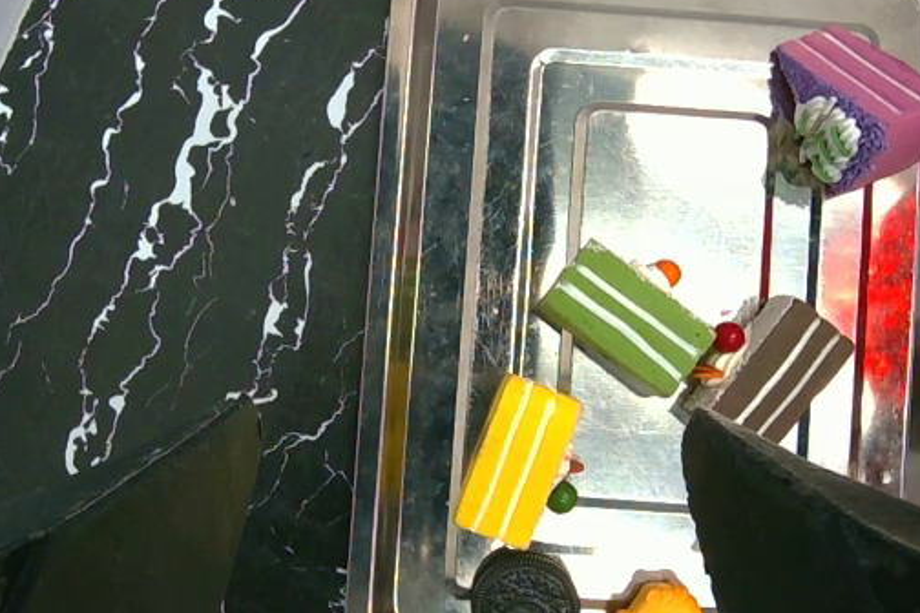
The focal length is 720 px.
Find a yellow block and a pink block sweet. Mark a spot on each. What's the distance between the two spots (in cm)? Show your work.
Yellow block: pixel (528, 433), depth ~ 28.2 cm
Pink block sweet: pixel (867, 114), depth ~ 27.2 cm
Offset in the image plane ~ 17.9 cm
Depth offset = 28.2 - 27.2 = 1.0 cm
Total distance = sqrt(offset in the image plane**2 + depth offset**2) = sqrt(17.9**2 + 1.0**2) = 17.9 cm
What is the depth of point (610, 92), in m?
0.32
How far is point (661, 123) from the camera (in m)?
0.32
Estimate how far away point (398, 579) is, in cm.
31.1
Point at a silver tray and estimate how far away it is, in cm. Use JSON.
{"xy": [581, 48], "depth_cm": 31.7}
